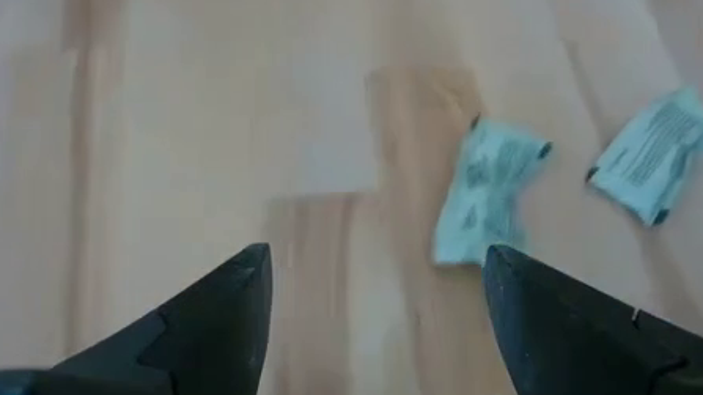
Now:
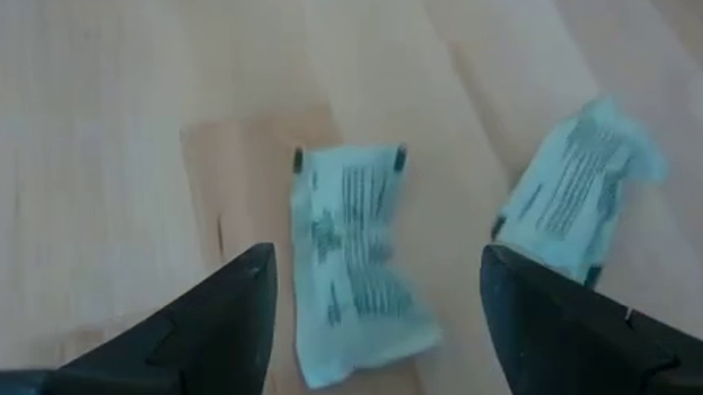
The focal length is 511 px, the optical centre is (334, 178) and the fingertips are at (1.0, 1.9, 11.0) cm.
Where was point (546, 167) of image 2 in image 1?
[633, 136]
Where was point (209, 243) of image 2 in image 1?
[383, 155]
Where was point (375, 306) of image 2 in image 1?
[498, 229]
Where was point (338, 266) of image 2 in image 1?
[482, 195]
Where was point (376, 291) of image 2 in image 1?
[501, 222]
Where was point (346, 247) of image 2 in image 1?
[491, 187]
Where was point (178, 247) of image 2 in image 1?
[360, 153]
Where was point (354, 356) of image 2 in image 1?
[473, 253]
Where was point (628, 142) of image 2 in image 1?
[700, 124]
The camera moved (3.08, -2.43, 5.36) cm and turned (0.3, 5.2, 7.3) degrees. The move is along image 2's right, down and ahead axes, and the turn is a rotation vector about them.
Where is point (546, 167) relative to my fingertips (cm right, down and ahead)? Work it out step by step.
Match in image 1: (633, 136)
Lens distortion: small
Corrected for the turn = (633, 136) rotated by (-0.3, -5.2, -7.3) degrees = (567, 108)
Disparity in y = 108 − 167 = -59 px
Pixels from centre = 108 − 178 = -70 px
Depth = (focal length × move down − pixels from centre × move ahead) / disparity = (511 × (-2.43) − (-70) × 5.36) / (-59) = (-1241.73 − (-375.2)) / (-59) = -866.53 / (-59) = 14.7 cm
Right of the camera = (x − centre x) × depth / focal length = (546 − 334) × 14.7 / 511 = 6.1 cm
Down from the camera = (y − centre y) × depth / focal length = (167 − 178) × 14.7 / 511 = -0.3 cm
Offset = (right, down, depth) − fingertips = (6.1, -0.3, 14.7) − (1.0, 1.9, 11.0) = (5.1, -2.2, 3.7) cm
Would the fingertips close on that exact spot? no
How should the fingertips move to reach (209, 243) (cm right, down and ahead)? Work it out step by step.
Match in image 1: (383, 155)
Lens distortion: small
Corrected for the turn = (383, 155) rotated by (-0.3, -5.2, -7.3) degrees = (333, 155)
Disparity in x = 333 − 209 = 124 px
Pixels from centre = 333 − 334 = -1 px
Depth = (focal length × move right − pixels from centre × move ahead) / disparity = (511 × 3.08 − (-1) × 5.36) / 124 = (1573.88 − (-5.36)) / 124 = 1579.24 / 124 = 12.7 cm
Right of the camera = (x − centre x) × depth / focal length = (209 − 334) × 12.7 / 511 = -3.1 cm
Down from the camera = (y − centre y) × depth / focal length = (243 − 178) × 12.7 / 511 = 1.6 cm
Offset = (right, down, depth) − fingertips = (-3.1, 1.6, 12.7) − (1.0, 1.9, 11.0) = (-4.1, -0.3, 1.7) cm
Would the fingertips close on that exact spot? no
